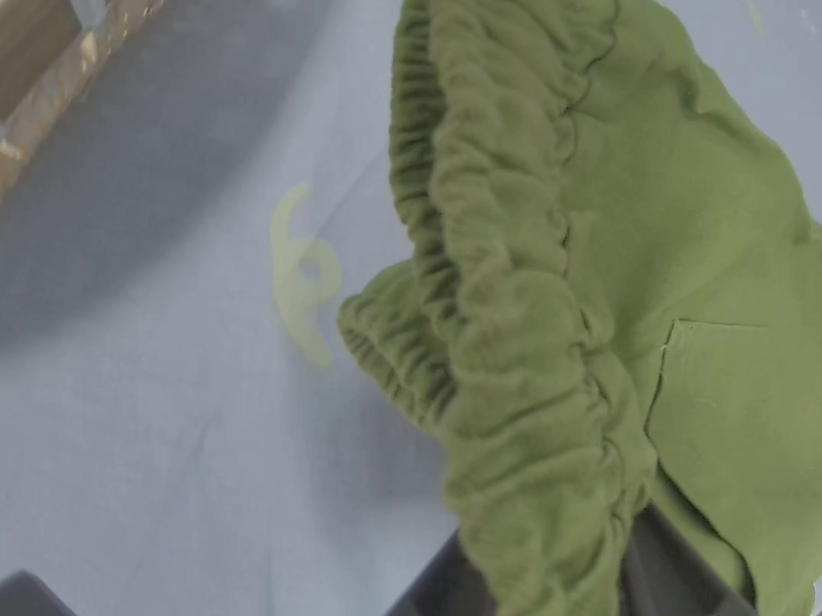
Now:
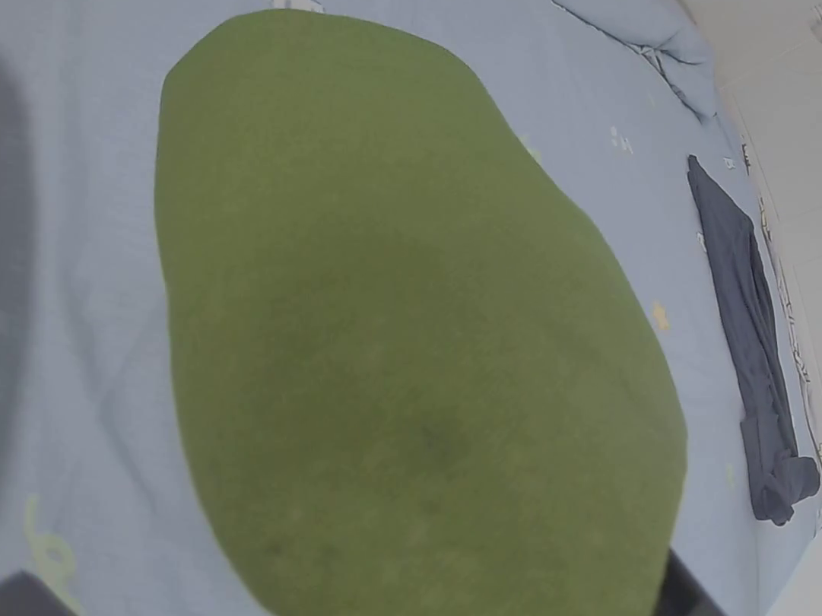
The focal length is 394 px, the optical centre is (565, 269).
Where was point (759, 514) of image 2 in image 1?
out of view
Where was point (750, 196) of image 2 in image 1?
out of view
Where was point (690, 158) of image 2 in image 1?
out of view
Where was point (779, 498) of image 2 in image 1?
out of view
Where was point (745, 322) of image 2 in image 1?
out of view
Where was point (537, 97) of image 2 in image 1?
out of view
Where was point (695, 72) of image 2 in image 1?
out of view
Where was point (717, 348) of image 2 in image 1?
out of view
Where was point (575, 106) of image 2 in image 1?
out of view
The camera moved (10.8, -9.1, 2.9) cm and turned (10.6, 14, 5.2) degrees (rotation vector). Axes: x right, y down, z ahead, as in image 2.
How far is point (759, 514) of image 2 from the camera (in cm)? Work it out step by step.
Same point in image 1: out of view, so can't triangulate
Depth ≈ 47.6 cm
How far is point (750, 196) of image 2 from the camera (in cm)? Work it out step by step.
Same point in image 1: out of view, so can't triangulate
Depth ≈ 99.5 cm
